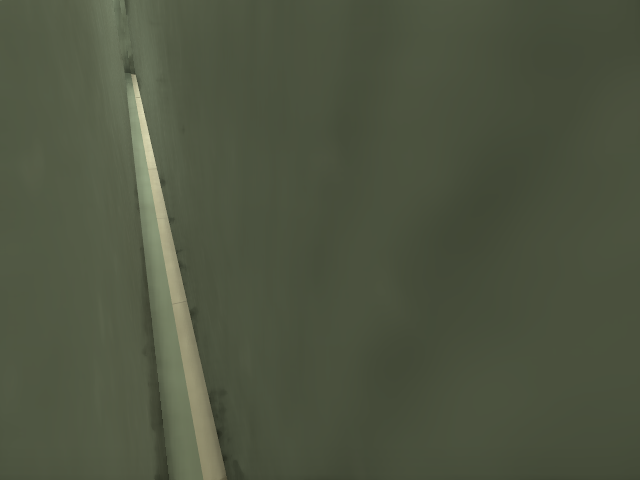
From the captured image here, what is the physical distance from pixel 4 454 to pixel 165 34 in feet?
2.23

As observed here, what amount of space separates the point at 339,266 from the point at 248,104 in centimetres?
14.2

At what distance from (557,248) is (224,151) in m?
0.28

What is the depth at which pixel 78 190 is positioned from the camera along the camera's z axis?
10.20 inches

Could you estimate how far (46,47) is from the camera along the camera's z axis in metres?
0.23

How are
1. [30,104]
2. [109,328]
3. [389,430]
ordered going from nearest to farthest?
[389,430] → [30,104] → [109,328]

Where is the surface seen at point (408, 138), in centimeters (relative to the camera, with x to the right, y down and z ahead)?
(2.6, -3.0, 9.0)

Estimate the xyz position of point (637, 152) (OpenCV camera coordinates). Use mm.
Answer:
(50, -14, 49)

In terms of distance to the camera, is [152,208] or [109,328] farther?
[152,208]

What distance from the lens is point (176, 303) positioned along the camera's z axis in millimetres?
1128

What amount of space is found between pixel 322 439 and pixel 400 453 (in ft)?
0.26

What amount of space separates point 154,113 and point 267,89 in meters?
1.37

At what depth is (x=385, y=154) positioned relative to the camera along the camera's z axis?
100 millimetres

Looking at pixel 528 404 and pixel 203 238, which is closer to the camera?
pixel 528 404

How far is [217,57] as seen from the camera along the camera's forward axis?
0.875 feet

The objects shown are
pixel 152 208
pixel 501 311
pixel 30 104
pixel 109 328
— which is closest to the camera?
pixel 501 311

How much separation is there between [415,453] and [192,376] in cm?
97.0

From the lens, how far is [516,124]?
6.4 cm

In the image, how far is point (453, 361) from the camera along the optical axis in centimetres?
8.7

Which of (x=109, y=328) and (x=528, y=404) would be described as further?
(x=109, y=328)

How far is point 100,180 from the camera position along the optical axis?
15.44 inches

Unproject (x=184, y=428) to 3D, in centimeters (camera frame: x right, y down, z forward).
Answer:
(-35.4, 49.3, 80.4)

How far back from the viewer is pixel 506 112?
65mm
